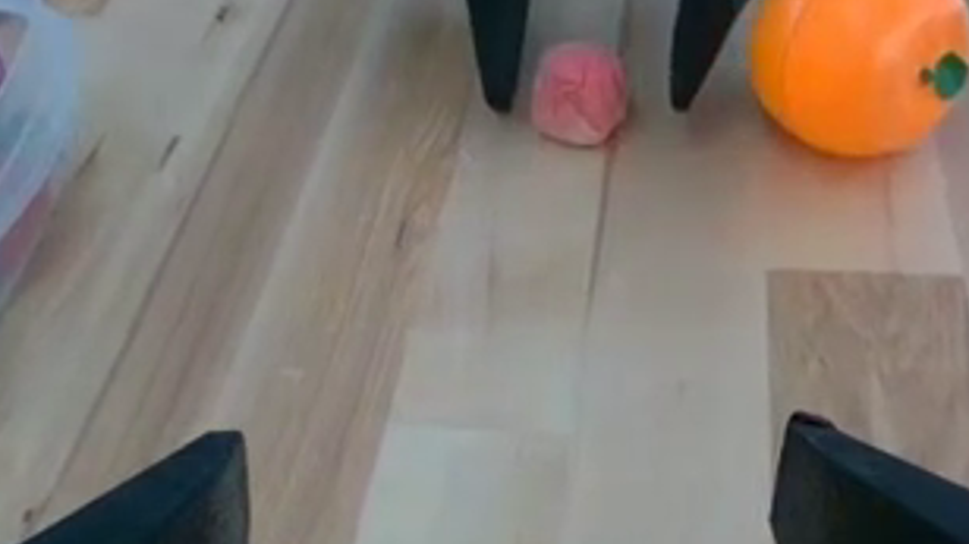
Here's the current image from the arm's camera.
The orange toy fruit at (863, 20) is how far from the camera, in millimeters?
~259 mm
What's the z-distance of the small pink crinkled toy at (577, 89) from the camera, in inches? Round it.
~12 in
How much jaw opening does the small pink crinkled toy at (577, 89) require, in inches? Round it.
~1 in
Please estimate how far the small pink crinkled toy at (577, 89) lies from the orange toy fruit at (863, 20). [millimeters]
~78 mm
